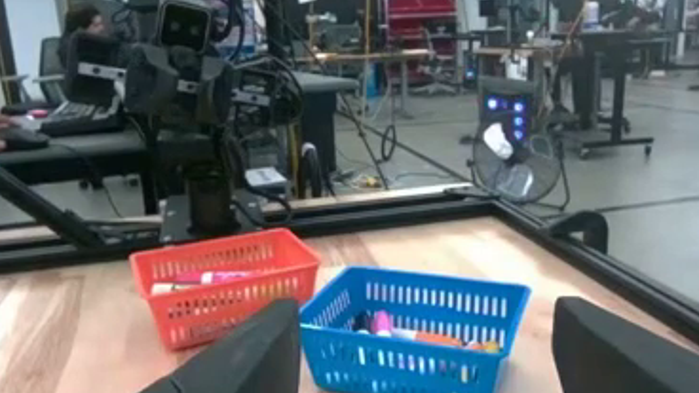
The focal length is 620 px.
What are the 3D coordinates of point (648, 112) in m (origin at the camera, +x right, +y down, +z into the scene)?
(2.499, -0.696, 5.064)

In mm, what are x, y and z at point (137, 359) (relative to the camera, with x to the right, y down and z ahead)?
(-171, 133, 500)

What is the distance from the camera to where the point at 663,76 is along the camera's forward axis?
502.3 centimetres

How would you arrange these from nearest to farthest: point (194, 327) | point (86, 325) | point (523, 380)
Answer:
1. point (523, 380)
2. point (194, 327)
3. point (86, 325)

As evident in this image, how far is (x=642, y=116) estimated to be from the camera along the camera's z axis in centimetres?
503.5

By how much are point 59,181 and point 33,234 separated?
0.340m

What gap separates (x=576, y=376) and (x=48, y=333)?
0.559 metres

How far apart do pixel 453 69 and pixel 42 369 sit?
13.997 feet

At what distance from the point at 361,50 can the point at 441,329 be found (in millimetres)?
3833

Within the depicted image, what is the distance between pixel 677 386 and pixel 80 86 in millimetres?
554

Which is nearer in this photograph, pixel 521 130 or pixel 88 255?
pixel 88 255

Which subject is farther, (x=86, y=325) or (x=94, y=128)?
(x=94, y=128)

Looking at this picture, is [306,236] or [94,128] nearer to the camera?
[306,236]

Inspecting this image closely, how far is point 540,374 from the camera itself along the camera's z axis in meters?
0.447

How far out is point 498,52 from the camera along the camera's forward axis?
14.164 ft

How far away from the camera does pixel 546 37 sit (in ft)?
14.646

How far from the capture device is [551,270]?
2.067 feet

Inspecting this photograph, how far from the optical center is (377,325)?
0.485 metres

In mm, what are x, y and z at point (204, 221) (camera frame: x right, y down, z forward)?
(-172, 30, 736)

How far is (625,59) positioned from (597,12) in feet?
1.330

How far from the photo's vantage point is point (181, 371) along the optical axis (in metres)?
0.077

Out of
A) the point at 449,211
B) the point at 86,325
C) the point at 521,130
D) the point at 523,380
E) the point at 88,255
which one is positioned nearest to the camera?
the point at 523,380

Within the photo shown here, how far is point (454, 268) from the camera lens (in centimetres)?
64.9
